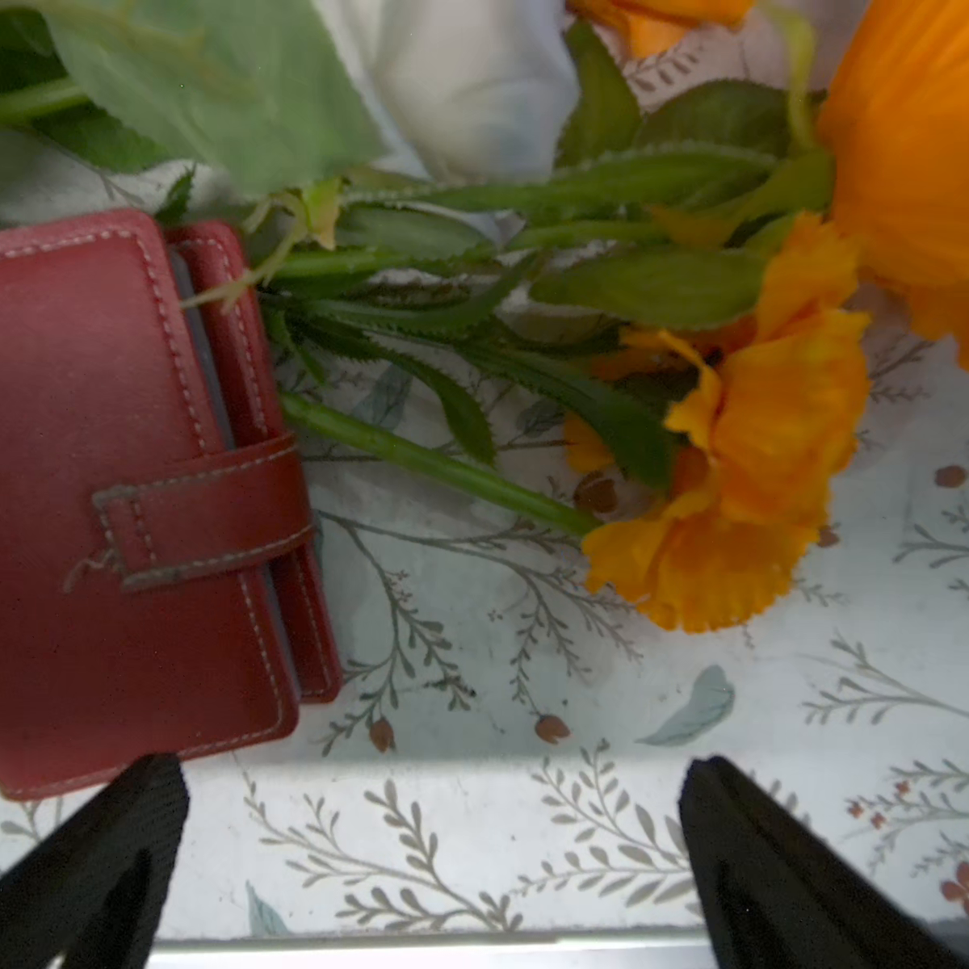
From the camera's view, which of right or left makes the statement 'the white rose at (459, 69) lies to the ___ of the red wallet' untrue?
left
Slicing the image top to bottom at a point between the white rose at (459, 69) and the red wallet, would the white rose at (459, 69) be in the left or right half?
right
